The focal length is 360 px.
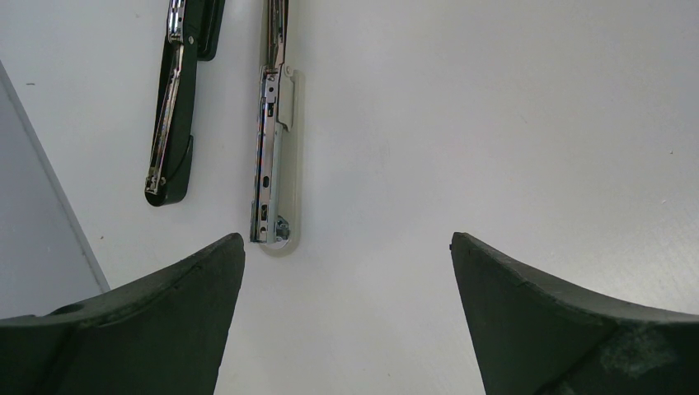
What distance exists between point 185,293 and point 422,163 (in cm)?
20.4

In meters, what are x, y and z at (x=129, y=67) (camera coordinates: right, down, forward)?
(-0.219, -0.131, 0.346)

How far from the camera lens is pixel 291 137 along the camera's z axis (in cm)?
29.1

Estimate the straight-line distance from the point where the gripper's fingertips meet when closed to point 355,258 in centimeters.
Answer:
13.5

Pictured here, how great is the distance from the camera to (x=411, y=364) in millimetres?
269

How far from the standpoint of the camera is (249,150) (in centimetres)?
30.8

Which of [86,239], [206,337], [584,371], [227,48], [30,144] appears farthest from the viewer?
[30,144]

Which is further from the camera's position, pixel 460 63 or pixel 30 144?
pixel 30 144

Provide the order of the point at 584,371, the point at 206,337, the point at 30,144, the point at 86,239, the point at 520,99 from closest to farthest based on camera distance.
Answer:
the point at 584,371 < the point at 206,337 < the point at 520,99 < the point at 86,239 < the point at 30,144

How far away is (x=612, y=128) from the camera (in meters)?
0.232

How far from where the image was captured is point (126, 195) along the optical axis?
1.137 ft

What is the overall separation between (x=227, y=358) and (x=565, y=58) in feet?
1.172

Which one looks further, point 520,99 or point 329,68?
point 329,68

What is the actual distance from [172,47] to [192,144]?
0.082 m

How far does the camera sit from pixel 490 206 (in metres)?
0.253

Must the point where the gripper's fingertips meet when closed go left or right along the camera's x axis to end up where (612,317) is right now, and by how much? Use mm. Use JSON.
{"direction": "right", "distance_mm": 49}

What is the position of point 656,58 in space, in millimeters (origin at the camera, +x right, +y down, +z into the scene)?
(195, -92, 226)

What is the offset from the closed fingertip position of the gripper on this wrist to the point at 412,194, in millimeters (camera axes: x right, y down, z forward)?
(47, -22, 119)

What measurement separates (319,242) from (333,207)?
0.031 meters

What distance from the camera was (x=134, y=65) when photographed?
0.344 m

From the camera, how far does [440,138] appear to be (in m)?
0.263

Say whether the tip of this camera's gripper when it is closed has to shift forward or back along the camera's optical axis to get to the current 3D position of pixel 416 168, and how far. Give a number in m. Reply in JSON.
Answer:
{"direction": "forward", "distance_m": 0.118}

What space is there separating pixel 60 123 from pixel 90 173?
68 millimetres

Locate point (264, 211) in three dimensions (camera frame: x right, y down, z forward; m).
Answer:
(-0.067, 0.008, 0.271)

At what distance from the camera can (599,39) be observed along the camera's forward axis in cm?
23.5

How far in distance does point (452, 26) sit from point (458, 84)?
0.044m

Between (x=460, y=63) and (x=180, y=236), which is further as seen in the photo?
(x=180, y=236)
